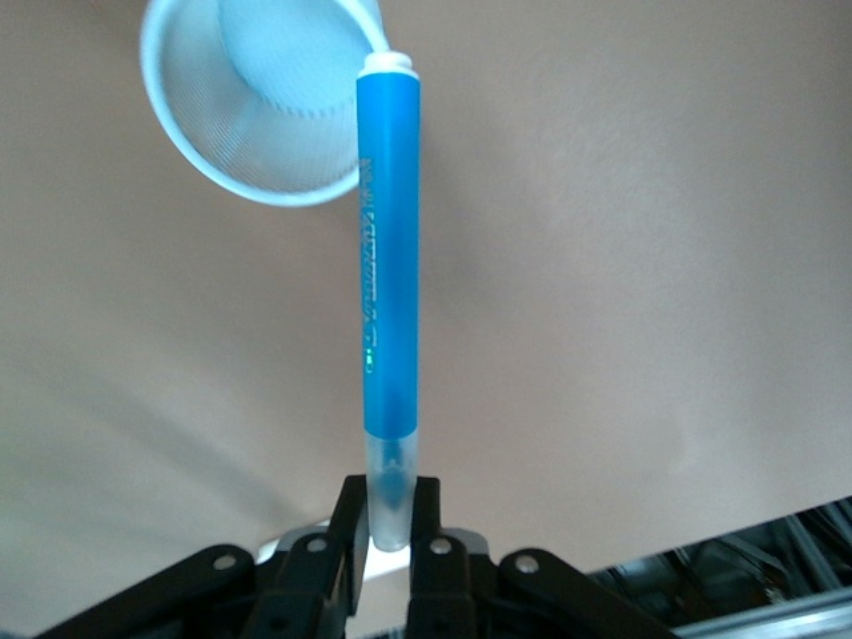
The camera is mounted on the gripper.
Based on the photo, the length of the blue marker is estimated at 131 mm.
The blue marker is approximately 13 mm in width.
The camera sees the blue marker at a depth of 109 mm.
